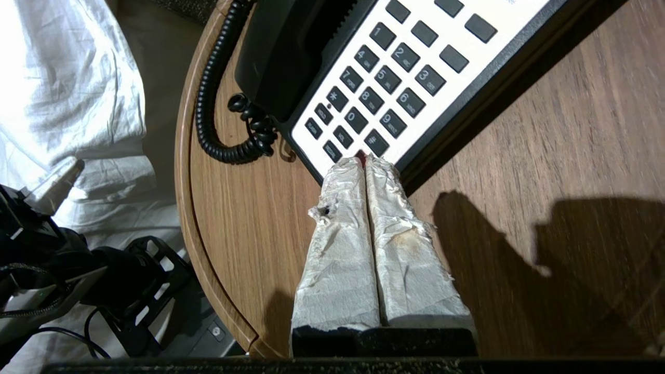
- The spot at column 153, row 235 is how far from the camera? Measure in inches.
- Maybe 24.8 in.
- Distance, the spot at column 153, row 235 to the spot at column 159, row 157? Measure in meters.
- The distance is about 0.166 m.
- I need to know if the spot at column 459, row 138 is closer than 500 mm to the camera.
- Yes
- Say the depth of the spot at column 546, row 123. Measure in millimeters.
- It's 185 mm away.
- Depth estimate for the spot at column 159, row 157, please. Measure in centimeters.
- Its depth is about 55.7 cm.
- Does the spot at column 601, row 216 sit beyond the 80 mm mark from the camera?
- Yes
